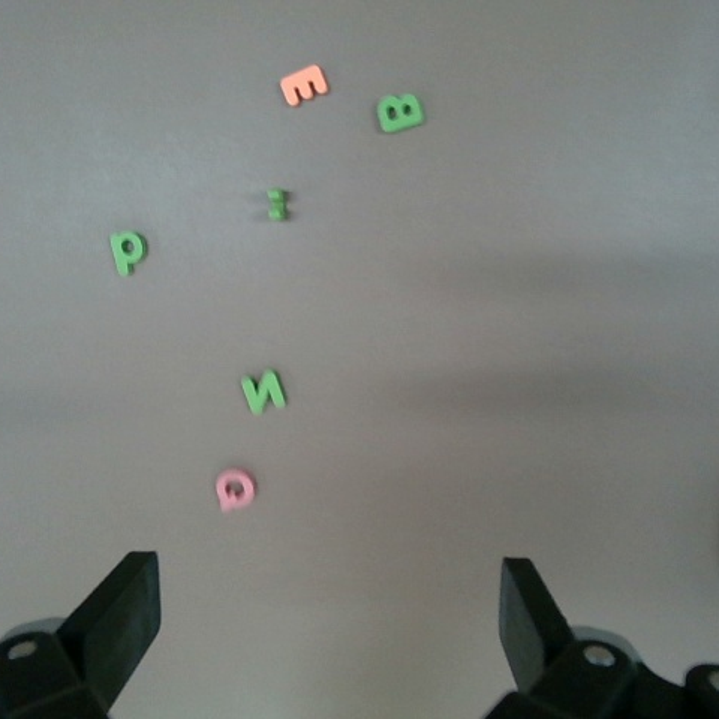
[request] What left/right and up/down correction puts the small green letter seen at (x=128, y=246) dead ahead of the jaws?
Options: 184 millimetres right / 132 millimetres up | 184 millimetres left / 132 millimetres down | 184 millimetres right / 132 millimetres down | 184 millimetres left / 132 millimetres up
[reply] 184 millimetres left / 132 millimetres up
[request] How far does the camera sit from the small green letter seen at (x=128, y=246)?
Options: 658 millimetres | 468 millimetres
[reply] 468 millimetres
